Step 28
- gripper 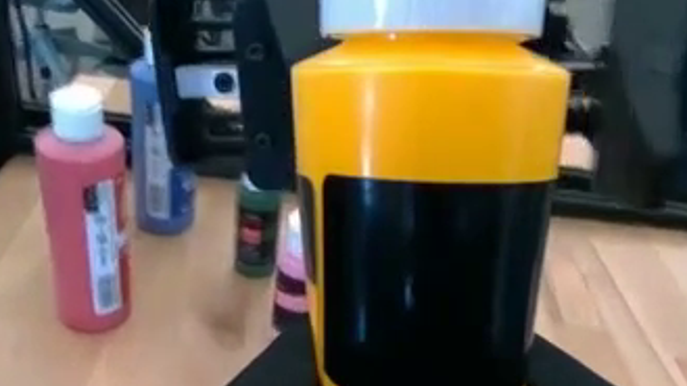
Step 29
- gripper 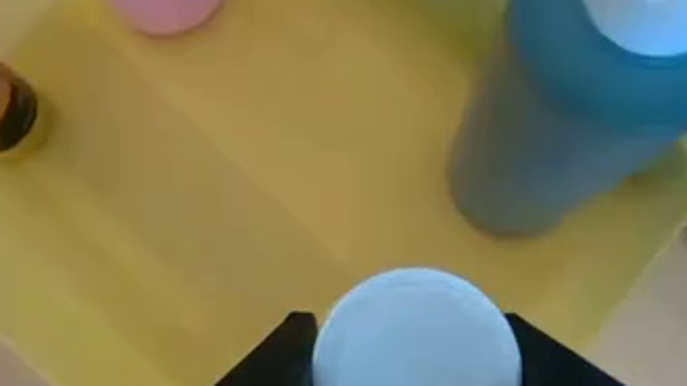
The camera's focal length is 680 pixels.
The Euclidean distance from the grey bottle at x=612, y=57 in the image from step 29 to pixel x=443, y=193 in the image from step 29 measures six inches.
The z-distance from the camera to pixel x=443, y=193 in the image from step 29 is ten inches.
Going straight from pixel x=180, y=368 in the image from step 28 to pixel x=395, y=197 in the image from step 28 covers sixteen inches.
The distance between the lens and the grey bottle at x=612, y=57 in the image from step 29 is five inches.
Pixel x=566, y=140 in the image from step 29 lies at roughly six inches from the camera.
